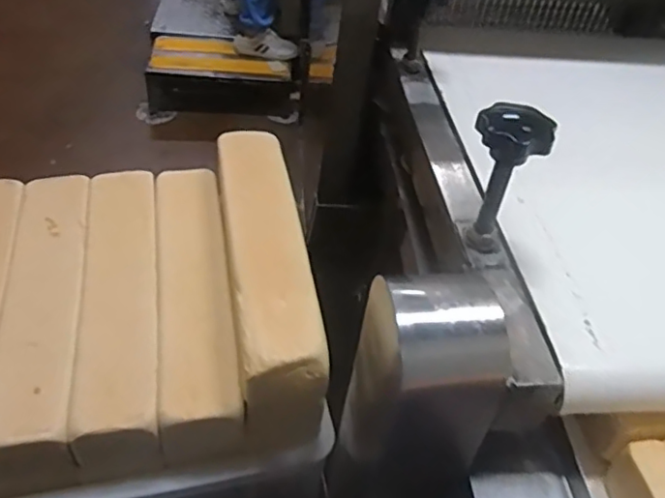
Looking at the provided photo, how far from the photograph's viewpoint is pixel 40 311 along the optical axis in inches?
24.24

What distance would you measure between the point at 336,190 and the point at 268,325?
0.46 m

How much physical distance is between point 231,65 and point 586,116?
1.64m

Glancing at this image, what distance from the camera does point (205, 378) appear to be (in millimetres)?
574

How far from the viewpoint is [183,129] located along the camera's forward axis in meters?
2.11

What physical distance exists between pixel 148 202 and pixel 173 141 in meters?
1.42

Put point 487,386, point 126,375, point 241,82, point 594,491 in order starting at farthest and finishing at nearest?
point 241,82, point 126,375, point 594,491, point 487,386

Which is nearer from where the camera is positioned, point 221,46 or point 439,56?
point 439,56

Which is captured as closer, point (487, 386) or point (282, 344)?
point (487, 386)

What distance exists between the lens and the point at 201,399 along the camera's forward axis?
1.845ft

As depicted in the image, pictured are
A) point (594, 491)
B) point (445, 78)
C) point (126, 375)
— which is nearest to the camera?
point (594, 491)

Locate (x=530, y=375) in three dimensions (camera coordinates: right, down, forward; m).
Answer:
(0.141, 0.089, 0.452)

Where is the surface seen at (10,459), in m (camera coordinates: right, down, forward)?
(-0.278, 0.180, 0.538)

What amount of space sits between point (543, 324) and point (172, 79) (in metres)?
1.94

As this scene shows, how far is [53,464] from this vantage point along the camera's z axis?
55.9cm

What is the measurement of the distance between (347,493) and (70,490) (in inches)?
11.16

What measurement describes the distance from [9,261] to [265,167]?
297 mm

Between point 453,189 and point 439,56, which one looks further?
point 439,56

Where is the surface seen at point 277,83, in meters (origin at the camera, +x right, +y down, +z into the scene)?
(-0.197, -0.589, 2.113)

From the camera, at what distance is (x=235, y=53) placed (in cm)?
220.4

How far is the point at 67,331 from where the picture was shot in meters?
0.60

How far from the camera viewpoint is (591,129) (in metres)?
0.74

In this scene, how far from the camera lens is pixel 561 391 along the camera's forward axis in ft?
1.53
